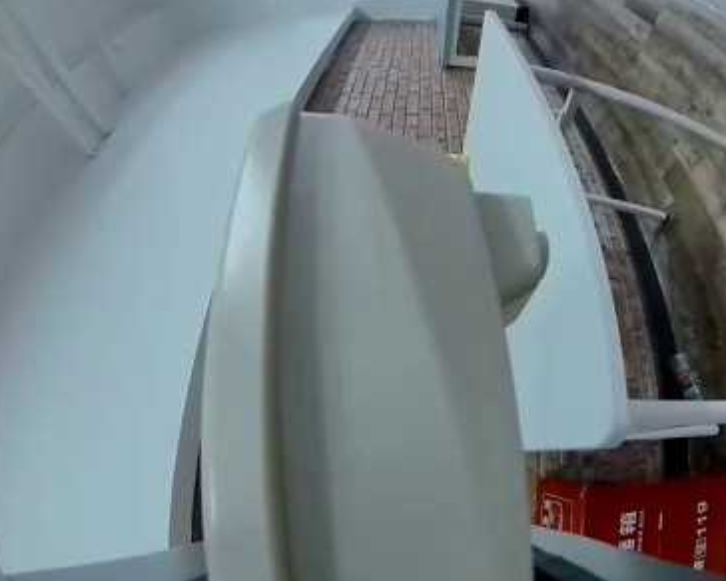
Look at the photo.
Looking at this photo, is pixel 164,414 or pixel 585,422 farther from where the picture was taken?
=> Pixel 164,414.
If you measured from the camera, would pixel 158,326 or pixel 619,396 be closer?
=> Pixel 619,396.
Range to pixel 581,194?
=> About 226 millimeters.
